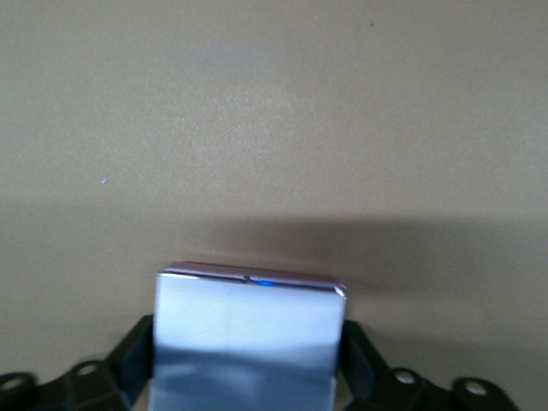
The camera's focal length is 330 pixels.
- What's the distance from the claw tips to the phone?
- 3.7 cm in a straight line.
